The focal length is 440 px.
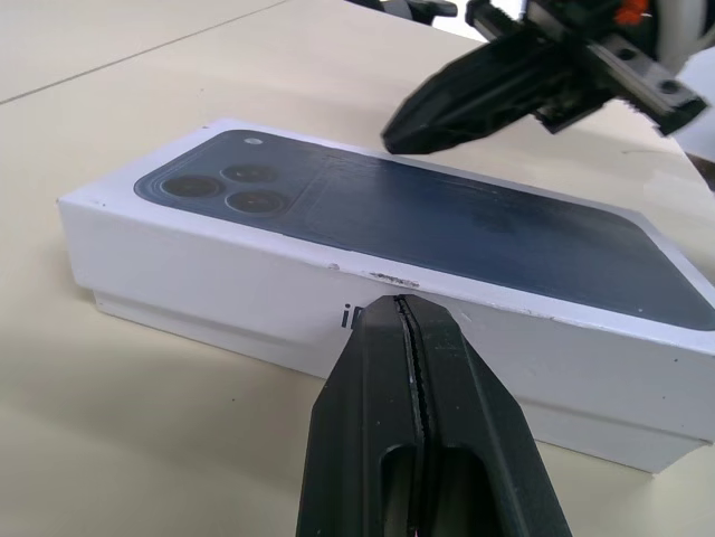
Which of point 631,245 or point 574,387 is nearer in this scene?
point 574,387

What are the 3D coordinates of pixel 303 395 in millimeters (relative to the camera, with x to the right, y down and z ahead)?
(-15, 35, 121)

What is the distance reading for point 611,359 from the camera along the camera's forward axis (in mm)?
100

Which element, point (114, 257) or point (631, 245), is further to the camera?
point (631, 245)

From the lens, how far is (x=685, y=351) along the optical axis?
0.096 m

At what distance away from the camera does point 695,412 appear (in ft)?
0.343

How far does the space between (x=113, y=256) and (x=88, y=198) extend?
0.051ft

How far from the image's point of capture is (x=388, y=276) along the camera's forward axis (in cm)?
9.8

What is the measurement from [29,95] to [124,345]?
180 mm

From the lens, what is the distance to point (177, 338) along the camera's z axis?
0.416 ft

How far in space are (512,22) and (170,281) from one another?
0.155 metres

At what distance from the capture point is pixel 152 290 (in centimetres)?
11.6

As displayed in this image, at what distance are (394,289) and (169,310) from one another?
2.53 inches

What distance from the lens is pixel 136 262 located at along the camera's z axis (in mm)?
112

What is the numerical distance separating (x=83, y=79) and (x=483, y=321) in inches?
10.43

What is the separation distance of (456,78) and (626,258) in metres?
0.085

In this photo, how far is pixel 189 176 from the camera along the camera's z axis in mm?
128

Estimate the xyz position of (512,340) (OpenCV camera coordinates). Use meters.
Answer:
(0.036, 0.016, 0.101)

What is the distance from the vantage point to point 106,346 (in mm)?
122

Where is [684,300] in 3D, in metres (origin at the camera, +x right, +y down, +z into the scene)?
(0.085, 0.008, 0.112)

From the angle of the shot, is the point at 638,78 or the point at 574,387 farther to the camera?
the point at 638,78
